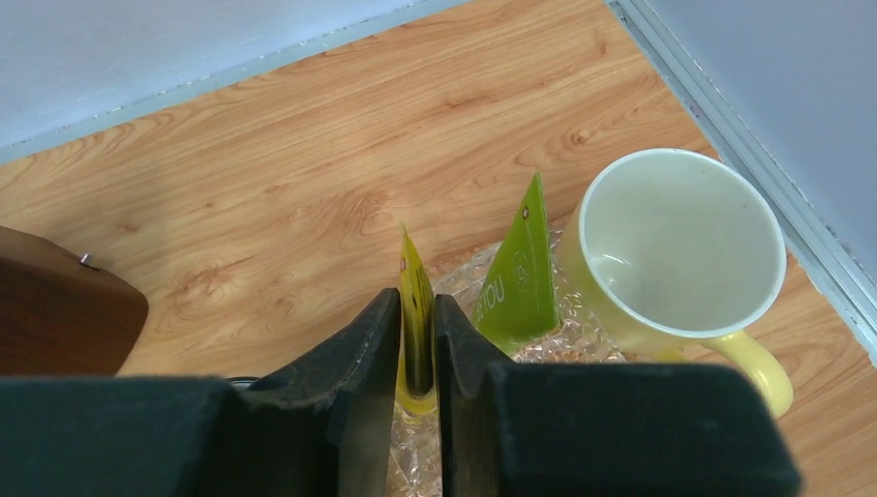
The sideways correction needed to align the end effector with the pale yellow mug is 129 mm to the right.
